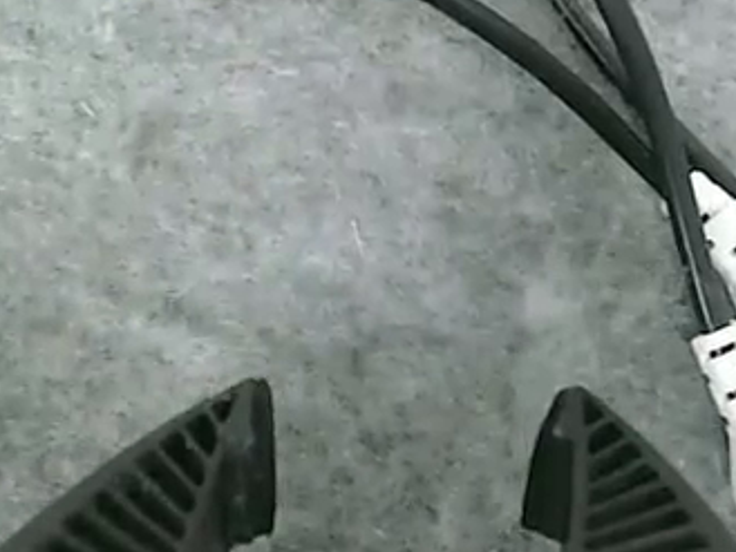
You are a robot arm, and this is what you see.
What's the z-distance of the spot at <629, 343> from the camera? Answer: 0.18 m.
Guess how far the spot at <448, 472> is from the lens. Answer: The depth is 0.17 m.
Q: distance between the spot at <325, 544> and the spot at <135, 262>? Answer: About 0.06 m apart.
